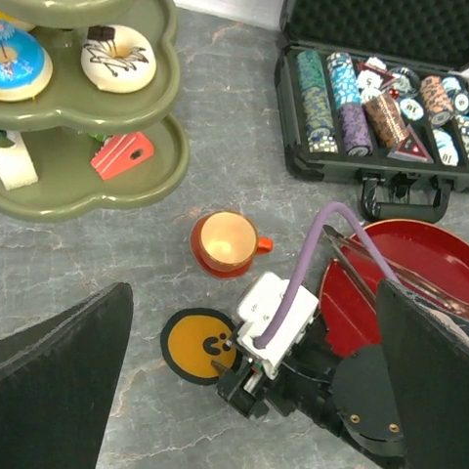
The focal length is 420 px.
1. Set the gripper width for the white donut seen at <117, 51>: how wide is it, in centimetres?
About 6.5 cm
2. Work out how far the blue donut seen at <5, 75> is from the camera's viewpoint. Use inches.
About 13.8 in
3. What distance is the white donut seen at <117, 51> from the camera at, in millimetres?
About 400 mm
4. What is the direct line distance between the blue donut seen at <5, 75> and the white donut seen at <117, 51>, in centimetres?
About 10.1 cm
